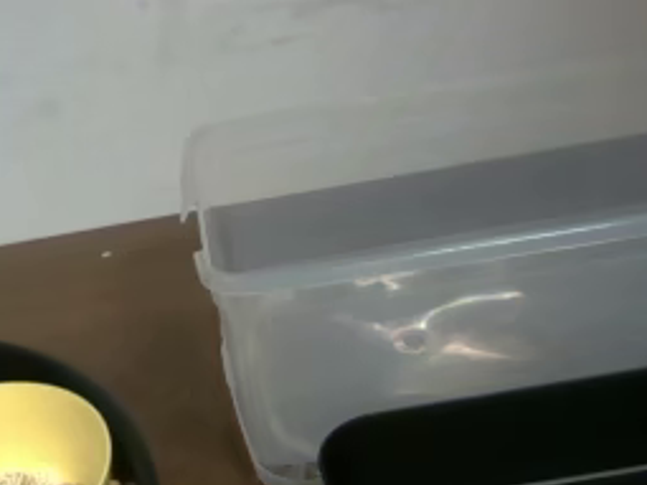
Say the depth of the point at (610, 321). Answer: 13.0 in
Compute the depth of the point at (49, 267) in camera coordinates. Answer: 22.0 in
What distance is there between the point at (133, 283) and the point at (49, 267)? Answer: 3.0 in
